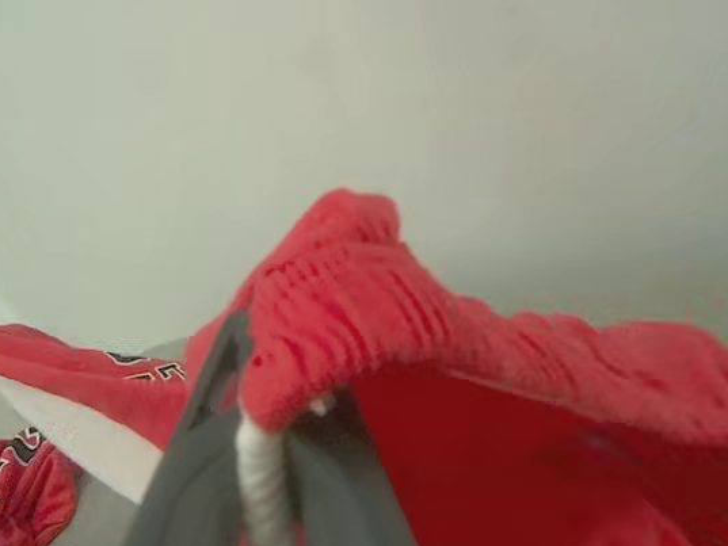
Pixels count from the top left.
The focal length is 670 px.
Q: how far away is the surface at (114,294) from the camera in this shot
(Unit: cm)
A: 81.5cm
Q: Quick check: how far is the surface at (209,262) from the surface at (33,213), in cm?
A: 22.7cm
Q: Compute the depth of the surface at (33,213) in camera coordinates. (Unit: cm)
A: 74.1cm
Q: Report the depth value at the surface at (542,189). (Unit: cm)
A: 48.7cm
